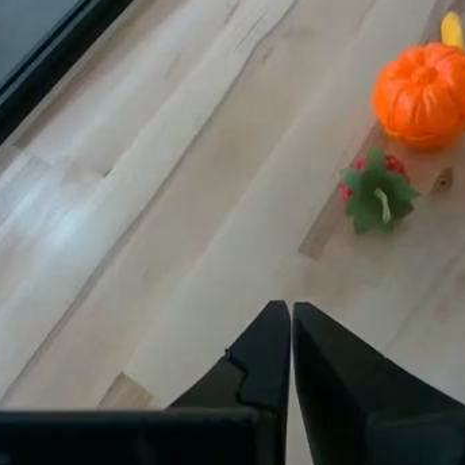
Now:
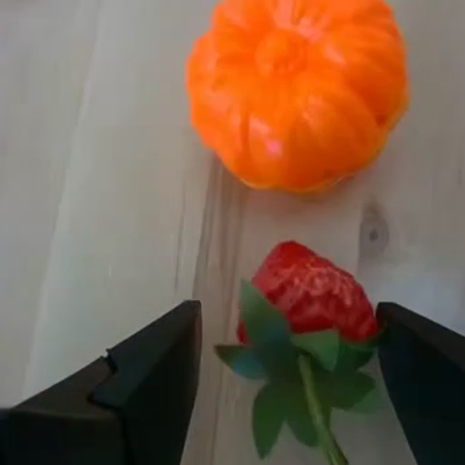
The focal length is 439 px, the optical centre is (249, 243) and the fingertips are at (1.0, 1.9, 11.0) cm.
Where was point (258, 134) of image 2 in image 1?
[402, 101]
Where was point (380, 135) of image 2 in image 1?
[459, 124]
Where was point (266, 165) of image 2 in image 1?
[401, 120]
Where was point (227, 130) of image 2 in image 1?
[388, 99]
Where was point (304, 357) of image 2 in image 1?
[383, 192]
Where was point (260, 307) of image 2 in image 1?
[376, 159]
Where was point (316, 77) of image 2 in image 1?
[436, 86]
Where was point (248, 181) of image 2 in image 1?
[389, 131]
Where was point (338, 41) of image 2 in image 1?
[451, 74]
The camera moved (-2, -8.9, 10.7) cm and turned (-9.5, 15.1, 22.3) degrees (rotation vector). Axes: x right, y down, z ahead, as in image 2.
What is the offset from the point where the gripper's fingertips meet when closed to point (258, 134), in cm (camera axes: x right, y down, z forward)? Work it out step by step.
In image 1: (402, 101)
Lens distortion: small
Corrected for the turn = (402, 101) rotated by (9.5, -15.1, -22.3) degrees = (209, -4)
Parallax in y = -4 - 134 = -138 px
Pixels from centre = -4 - 243 = -247 px
Depth = (focal length * move down - pixels from centre * move ahead) / parallax = (439 * (-8.9) - (-247) * 10.7) / (-138) = (-3907.1 - (-2642.9)) / (-138) = -1264.2 / (-138) = 9.2 cm
Right of the camera = (x - centre x) * depth / focal length = (258 - 249) * 9.2 / 439 = 0.2 cm
Down from the camera = (y - centre y) * depth / focal length = (134 - 243) * 9.2 / 439 = -2.3 cm
Offset = (right, down, depth) - fingertips = (0.2, -2.3, 9.2) - (1.0, 1.9, 11.0) = (-0.8, -4.2, -1.8) cm
Would the fingertips close on that exact spot? no
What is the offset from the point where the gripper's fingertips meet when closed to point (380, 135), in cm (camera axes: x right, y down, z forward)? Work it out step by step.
In image 1: (459, 124)
Lens distortion: small
Corrected for the turn = (459, 124) rotated by (9.5, -15.1, -22.3) degrees = (270, 4)
Parallax in y = 4 - 135 = -131 px
Pixels from centre = 4 - 243 = -239 px
Depth = (focal length * move down - pixels from centre * move ahead) / parallax = (439 * (-8.9) - (-239) * 10.7) / (-131) = (-3907.1 - (-2557.3)) / (-131) = -1349.8 / (-131) = 10.3 cm
Right of the camera = (x - centre x) * depth / focal length = (380 - 249) * 10.3 / 439 = 3.1 cm
Down from the camera = (y - centre y) * depth / focal length = (135 - 243) * 10.3 / 439 = -2.5 cm
Offset = (right, down, depth) - fingertips = (3.1, -2.5, 10.3) - (1.0, 1.9, 11.0) = (2.1, -4.4, -0.7) cm
Would the fingertips close on that exact spot? no
